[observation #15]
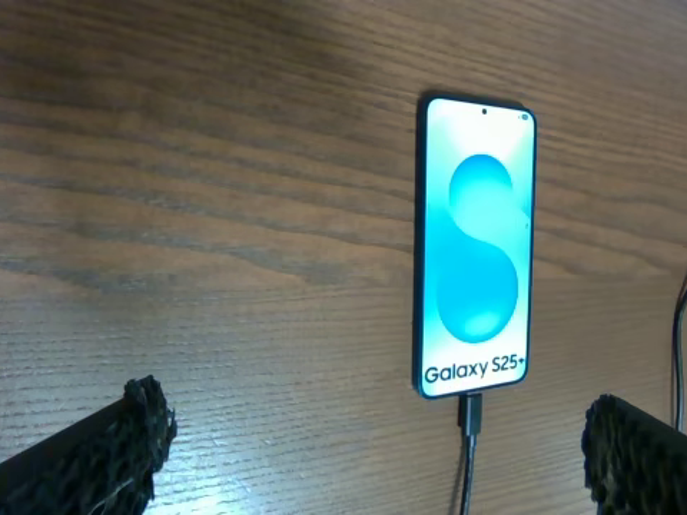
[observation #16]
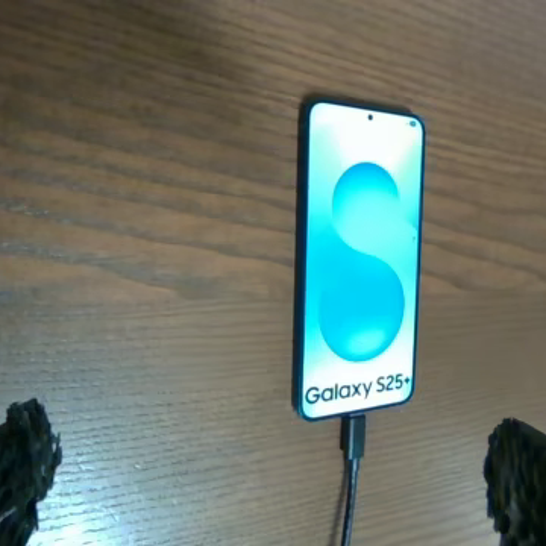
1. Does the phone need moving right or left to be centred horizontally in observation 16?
left
